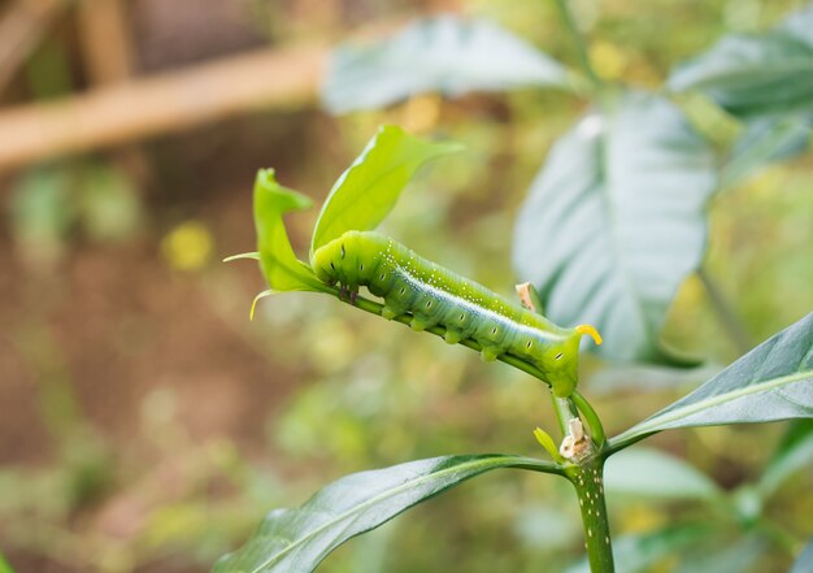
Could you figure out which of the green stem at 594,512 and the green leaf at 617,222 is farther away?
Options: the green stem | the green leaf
the green leaf

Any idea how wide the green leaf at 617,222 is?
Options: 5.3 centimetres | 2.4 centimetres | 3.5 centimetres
5.3 centimetres

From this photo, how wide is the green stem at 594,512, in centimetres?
0.5 centimetres

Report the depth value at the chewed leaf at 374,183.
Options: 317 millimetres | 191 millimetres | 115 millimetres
317 millimetres

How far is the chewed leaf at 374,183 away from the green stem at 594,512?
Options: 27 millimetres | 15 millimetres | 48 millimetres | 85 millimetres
85 millimetres

